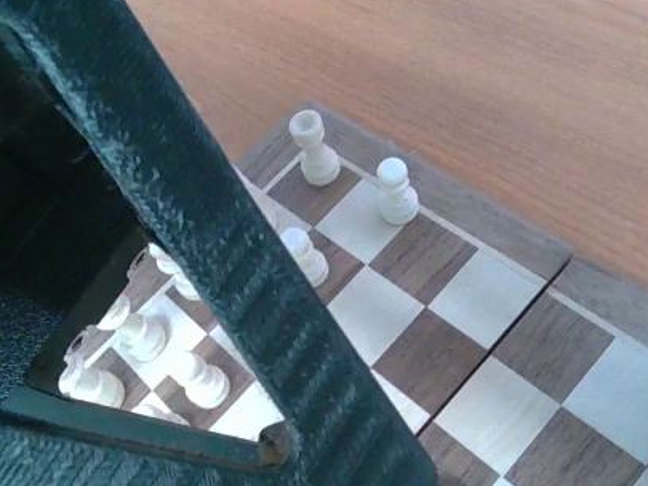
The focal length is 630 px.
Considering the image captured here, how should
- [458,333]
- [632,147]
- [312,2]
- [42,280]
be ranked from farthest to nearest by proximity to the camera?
[312,2] → [632,147] → [458,333] → [42,280]

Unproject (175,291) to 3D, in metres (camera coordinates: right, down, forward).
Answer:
(-0.062, 0.021, 0.260)

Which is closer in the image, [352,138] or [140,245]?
[140,245]

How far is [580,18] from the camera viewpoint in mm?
321

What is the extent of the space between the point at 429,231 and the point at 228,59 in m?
0.181

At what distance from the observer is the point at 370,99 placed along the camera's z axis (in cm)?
32.4

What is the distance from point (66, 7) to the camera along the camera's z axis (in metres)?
0.058

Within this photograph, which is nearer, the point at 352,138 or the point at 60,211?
the point at 60,211

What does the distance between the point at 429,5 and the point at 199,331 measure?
221mm

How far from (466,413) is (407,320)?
1.58 inches

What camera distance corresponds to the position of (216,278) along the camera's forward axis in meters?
0.060

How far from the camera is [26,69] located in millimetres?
64

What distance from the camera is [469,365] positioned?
0.708 ft

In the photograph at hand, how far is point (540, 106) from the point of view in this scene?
0.981 feet

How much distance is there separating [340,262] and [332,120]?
7.5cm

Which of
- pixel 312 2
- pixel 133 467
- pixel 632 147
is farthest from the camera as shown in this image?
pixel 312 2

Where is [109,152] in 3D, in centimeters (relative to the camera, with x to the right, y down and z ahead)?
(-2.0, -0.8, 5.8)

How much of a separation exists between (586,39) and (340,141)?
135 millimetres

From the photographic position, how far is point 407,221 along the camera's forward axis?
0.251 metres

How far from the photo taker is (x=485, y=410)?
0.678 ft

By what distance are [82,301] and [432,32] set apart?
10.95 inches

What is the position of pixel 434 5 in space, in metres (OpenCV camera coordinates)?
(0.059, -0.127, 0.350)

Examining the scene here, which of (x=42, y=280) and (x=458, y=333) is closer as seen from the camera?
(x=42, y=280)
